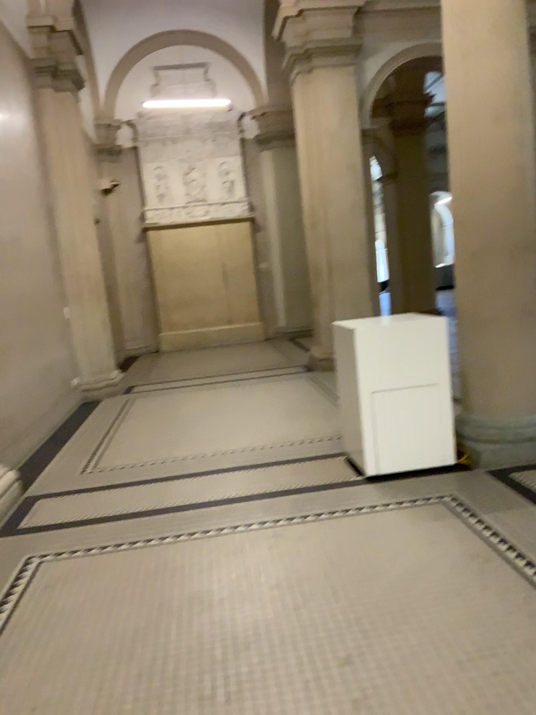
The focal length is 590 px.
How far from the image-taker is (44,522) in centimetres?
368

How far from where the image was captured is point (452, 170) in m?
3.86

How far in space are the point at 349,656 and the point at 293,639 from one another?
235mm

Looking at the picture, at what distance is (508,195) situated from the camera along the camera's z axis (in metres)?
3.76

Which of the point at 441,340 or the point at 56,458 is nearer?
the point at 441,340

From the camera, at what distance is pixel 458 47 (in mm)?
3725

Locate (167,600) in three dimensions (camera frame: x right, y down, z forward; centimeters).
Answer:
(-45, 109, 265)

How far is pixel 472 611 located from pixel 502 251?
234cm

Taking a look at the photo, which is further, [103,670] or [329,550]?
[329,550]

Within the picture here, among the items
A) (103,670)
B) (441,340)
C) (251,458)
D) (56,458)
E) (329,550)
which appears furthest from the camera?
(56,458)

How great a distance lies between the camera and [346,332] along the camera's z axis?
3826 mm

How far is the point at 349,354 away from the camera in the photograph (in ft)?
12.6

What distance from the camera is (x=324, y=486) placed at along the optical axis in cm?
384

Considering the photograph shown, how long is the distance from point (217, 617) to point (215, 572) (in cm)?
39

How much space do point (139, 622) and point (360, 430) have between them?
6.17ft

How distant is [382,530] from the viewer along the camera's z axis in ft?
10.2

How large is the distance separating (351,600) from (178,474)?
2.08 metres

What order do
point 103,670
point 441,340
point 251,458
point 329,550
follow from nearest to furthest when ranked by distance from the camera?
1. point 103,670
2. point 329,550
3. point 441,340
4. point 251,458

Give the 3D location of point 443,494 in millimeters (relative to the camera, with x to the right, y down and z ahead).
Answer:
(1029, 817, 3492)

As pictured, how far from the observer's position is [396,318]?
382 cm

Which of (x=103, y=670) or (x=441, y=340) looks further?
(x=441, y=340)

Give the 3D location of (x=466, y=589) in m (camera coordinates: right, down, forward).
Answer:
(0.83, 0.98, 2.49)

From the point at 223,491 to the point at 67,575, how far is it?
1.19m
